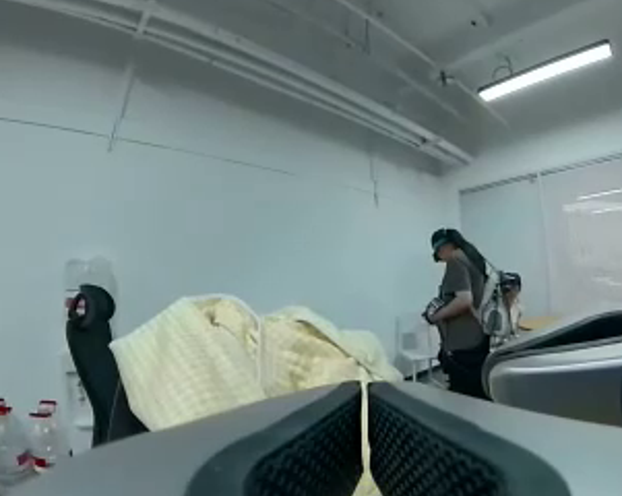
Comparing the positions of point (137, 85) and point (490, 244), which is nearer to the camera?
point (137, 85)

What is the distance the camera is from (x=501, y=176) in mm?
3199

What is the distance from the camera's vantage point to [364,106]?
243.1 centimetres

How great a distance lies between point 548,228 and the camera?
2756mm

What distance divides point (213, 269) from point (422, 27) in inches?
116.59

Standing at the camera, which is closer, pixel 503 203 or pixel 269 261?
pixel 269 261

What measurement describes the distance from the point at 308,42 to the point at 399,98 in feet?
4.145

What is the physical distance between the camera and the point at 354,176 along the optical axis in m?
3.028

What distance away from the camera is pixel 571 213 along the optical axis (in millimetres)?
2552

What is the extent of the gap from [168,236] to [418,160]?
305.8 centimetres

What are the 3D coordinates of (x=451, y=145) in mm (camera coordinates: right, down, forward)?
(1536, -1136, 3110)

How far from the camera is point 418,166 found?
3.708 metres

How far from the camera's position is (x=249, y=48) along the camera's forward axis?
181.0 centimetres

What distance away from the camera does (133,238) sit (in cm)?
187.7

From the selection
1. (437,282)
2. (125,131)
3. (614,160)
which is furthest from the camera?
(437,282)

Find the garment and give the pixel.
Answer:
[238, 346]

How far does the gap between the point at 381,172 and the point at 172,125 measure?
83.43 inches

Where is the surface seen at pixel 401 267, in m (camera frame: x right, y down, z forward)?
(0.979, 0.220, 3.277)
